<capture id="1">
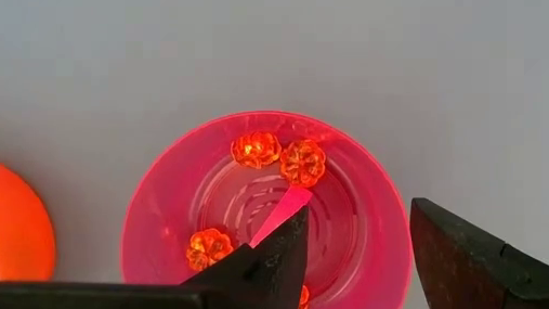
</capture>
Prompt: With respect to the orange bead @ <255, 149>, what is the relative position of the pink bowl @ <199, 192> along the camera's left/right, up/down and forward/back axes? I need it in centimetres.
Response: Left 3.1 cm; down 2.2 cm; forward 1.6 cm.

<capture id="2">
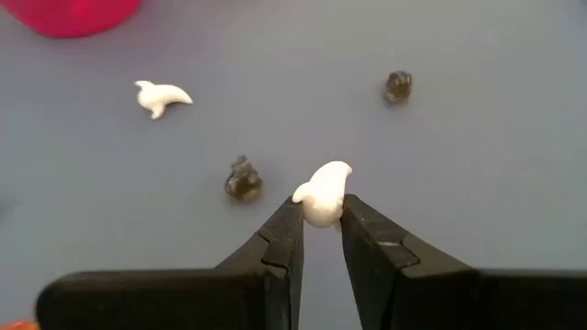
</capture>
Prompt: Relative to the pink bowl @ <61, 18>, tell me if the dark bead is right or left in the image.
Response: Right.

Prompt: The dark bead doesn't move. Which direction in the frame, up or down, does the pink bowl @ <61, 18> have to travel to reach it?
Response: Down.

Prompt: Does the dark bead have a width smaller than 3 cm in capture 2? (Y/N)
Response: Y.

